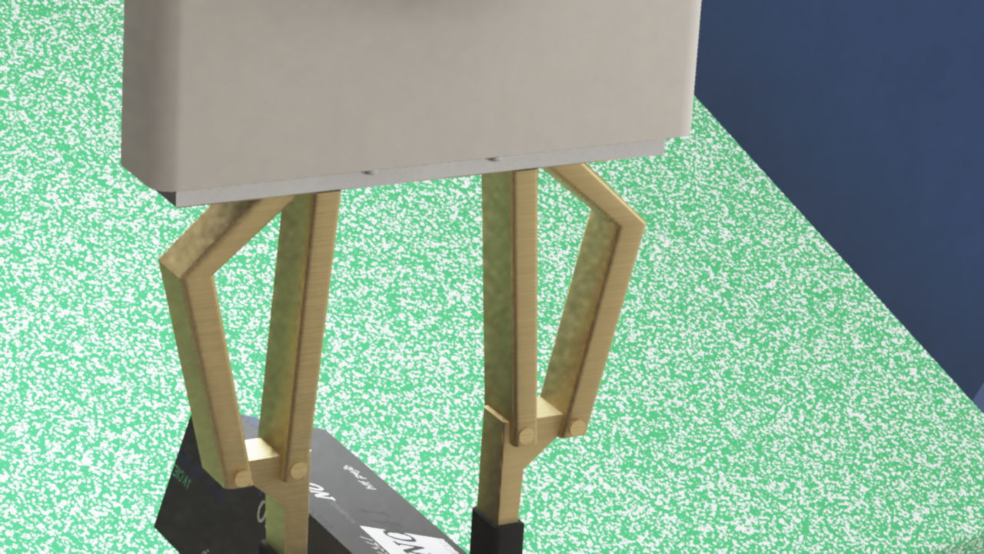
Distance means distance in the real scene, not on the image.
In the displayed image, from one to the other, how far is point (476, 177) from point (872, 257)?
465mm

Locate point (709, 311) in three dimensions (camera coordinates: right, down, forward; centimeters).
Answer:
(9.4, 1.5, 148.5)

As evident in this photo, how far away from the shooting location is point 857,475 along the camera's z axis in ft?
4.717

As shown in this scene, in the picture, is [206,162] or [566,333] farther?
[566,333]

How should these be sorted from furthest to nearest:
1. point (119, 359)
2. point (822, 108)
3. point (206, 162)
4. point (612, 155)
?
point (822, 108) > point (119, 359) > point (612, 155) > point (206, 162)

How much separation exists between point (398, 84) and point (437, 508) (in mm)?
531

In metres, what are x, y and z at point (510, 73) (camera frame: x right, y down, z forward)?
(0.004, -0.050, 0.832)

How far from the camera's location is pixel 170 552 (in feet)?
4.147

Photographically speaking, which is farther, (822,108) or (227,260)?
(822,108)

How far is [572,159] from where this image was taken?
855 mm

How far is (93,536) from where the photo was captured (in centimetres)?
125.6

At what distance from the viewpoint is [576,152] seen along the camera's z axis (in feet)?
2.805

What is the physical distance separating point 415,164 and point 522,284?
0.050m

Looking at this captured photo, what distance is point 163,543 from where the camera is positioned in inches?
49.84

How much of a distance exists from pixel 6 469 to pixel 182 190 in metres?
0.486

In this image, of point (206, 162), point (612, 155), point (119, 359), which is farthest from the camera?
point (119, 359)

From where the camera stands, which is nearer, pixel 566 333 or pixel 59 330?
pixel 566 333

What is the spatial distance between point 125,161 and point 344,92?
5.4 centimetres

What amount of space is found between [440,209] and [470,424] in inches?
5.17

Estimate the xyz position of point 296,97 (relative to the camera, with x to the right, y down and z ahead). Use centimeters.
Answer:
(-4.6, -4.2, 80.7)

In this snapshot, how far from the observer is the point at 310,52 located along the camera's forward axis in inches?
31.68

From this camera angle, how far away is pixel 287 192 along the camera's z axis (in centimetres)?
82.0

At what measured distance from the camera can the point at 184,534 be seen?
942 mm
